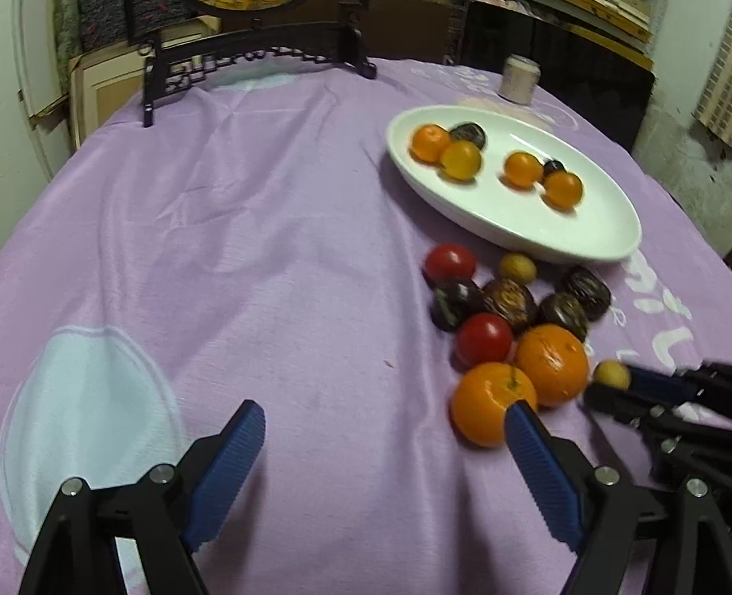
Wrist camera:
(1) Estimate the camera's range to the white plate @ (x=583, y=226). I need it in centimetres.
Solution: 27.7
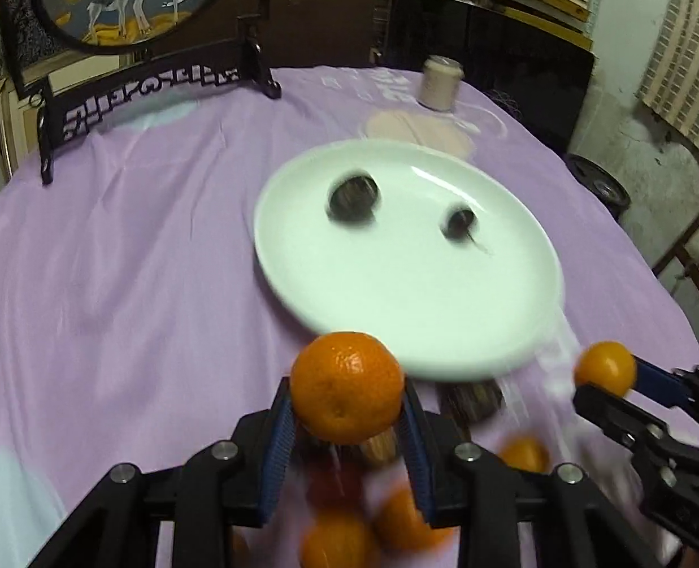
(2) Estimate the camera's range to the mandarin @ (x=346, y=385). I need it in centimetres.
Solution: 10.1
